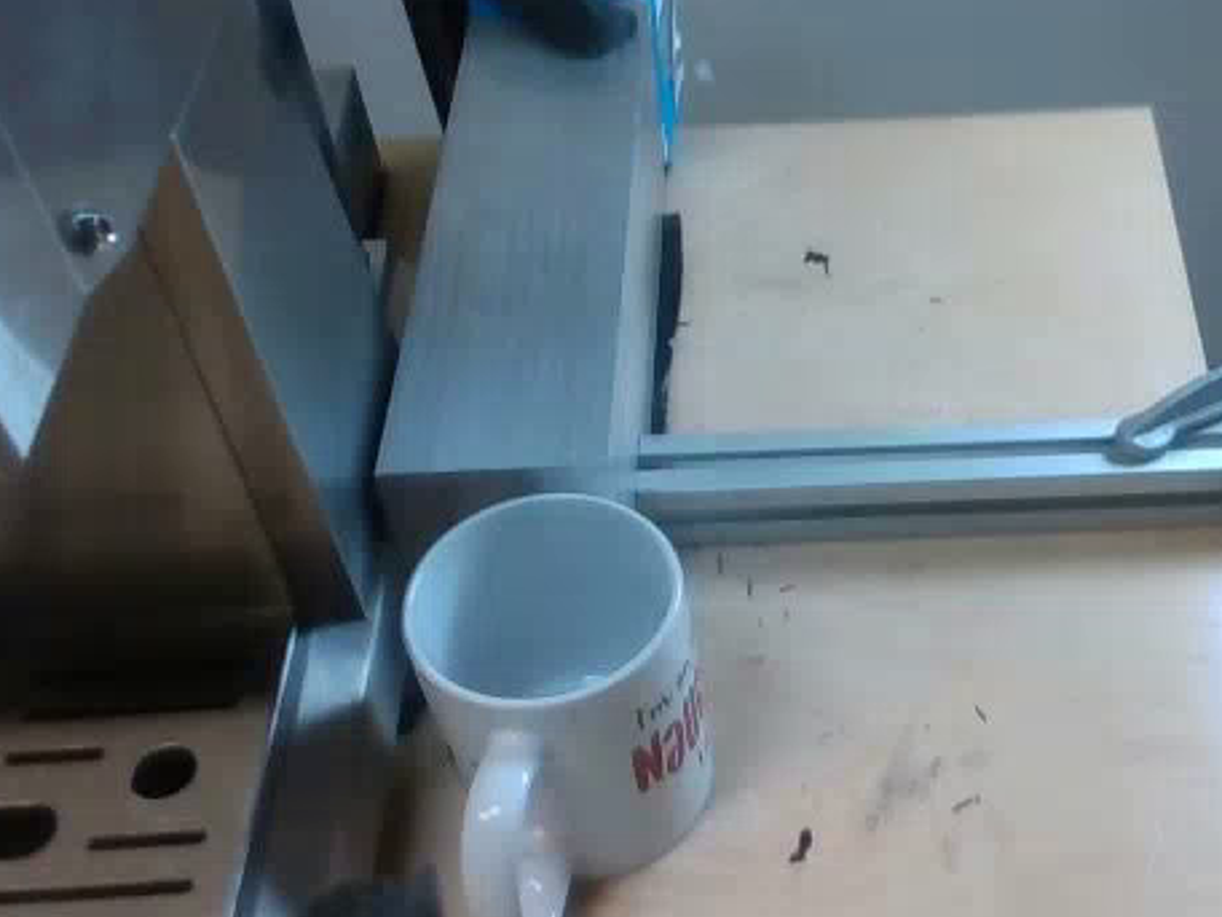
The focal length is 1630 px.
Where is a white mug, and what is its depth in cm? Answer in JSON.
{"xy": [548, 634], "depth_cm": 53.6}
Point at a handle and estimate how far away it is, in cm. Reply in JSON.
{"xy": [513, 843], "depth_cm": 45.0}
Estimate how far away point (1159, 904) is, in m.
0.510
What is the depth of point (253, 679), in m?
0.508
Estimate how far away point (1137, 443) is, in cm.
59.6
